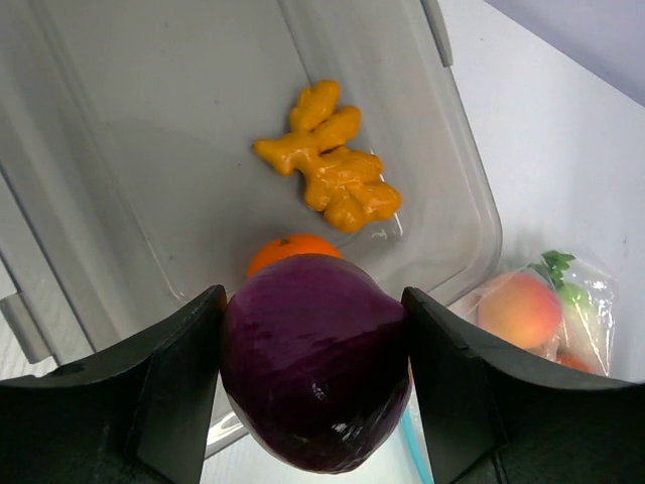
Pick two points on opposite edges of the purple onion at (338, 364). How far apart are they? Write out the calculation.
True size ~ 5.7 cm
Opposite edges: (221, 360), (407, 367)
Apparent size = sqrt((407 - 221)**2 + (367 - 360)**2) = 186 px
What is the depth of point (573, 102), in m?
0.497
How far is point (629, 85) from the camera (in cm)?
54.1
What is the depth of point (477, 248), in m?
0.315
